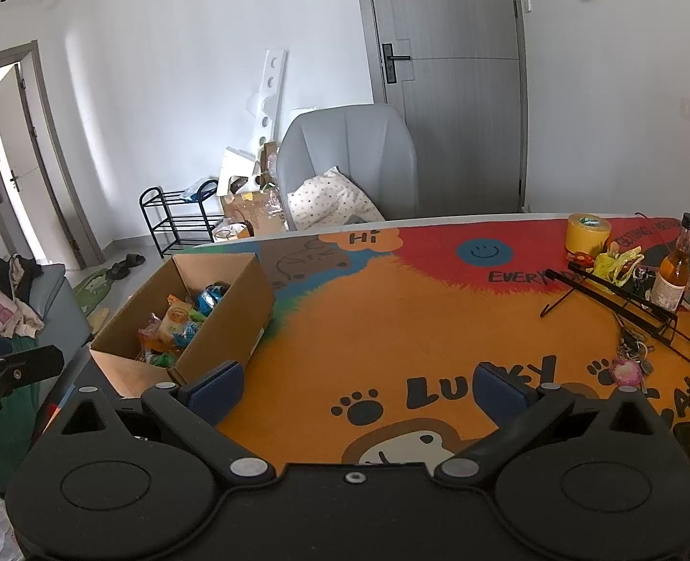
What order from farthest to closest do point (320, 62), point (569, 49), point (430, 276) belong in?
1. point (320, 62)
2. point (569, 49)
3. point (430, 276)

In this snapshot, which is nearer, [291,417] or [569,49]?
[291,417]

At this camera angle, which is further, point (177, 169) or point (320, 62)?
point (177, 169)

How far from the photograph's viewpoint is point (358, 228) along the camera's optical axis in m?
0.71

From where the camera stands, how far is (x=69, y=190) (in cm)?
220.5

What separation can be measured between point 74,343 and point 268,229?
1297mm

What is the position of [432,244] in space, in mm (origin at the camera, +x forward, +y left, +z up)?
(614, -152, 63)

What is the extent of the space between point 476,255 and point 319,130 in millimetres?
832

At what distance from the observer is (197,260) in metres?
0.49

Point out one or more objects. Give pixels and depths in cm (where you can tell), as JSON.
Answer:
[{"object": "black wire stand", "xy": [620, 300]}, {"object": "orange mat", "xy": [393, 326], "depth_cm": 46.0}, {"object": "glass bottle", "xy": [676, 268]}, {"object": "yellow tape roll", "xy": [586, 234], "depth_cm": 48.3}]

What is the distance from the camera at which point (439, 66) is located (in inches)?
66.28

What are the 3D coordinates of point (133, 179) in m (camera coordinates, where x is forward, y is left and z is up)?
(2.353, 1.635, 0.773)

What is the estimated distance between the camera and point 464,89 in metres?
1.74

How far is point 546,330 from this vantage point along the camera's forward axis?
15.73 inches

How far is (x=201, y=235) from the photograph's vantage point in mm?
2463

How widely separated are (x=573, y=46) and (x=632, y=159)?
0.58 meters

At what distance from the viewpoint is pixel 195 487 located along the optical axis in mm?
48

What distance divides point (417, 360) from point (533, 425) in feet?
1.14
